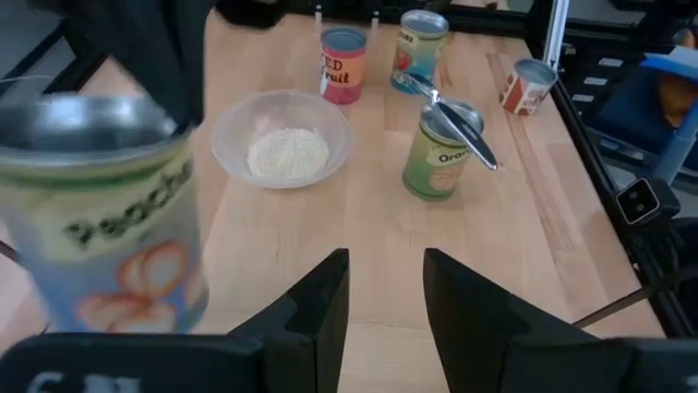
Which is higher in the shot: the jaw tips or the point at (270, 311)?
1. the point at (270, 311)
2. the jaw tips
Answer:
2.
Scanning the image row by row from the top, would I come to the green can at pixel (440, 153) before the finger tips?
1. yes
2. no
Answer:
1.
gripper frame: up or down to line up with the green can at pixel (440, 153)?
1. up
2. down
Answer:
2.
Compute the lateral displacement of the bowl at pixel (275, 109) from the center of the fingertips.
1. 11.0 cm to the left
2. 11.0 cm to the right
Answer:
1.
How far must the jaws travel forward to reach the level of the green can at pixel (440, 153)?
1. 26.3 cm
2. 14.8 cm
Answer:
1.
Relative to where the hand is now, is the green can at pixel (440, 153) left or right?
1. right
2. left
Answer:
1.
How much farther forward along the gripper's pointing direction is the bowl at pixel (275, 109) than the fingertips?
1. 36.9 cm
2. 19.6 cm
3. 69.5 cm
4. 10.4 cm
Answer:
1.
